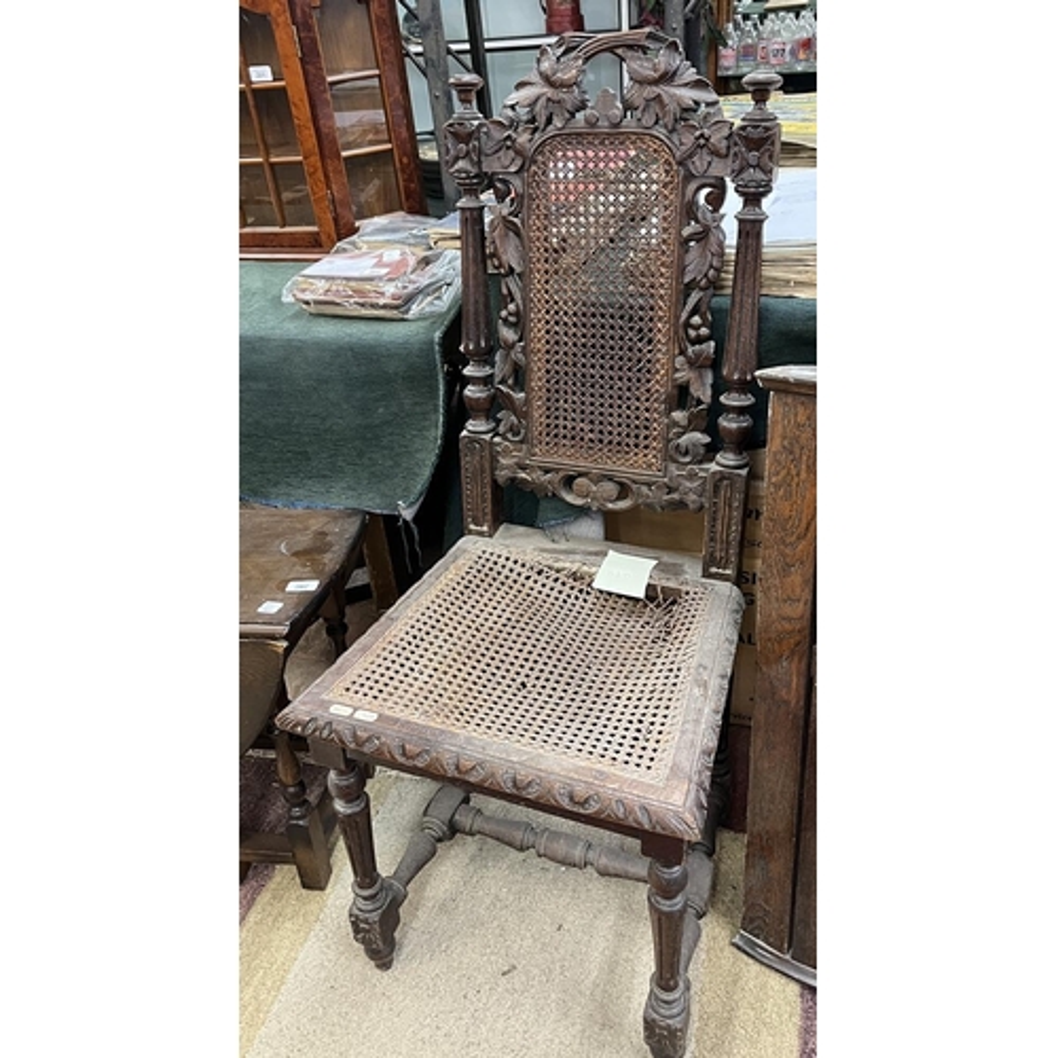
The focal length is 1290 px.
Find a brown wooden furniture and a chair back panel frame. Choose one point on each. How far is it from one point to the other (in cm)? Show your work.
Brown wooden furniture: pixel (786, 692), depth: about 162.3 cm
Chair back panel frame: pixel (610, 284), depth: about 168.7 cm
Gap across the image: about 57.1 cm
Depth gap = 168.7 - 162.3 = 6.4 cm
Distance = sqrt(gap across the image^2 + depth gap^2) = sqrt(57.1^2 + 6.4^2) = 57.5 cm
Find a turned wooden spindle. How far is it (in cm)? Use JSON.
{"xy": [748, 261], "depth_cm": 159.5}
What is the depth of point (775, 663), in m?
1.620
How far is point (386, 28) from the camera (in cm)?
215.8
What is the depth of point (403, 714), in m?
1.556
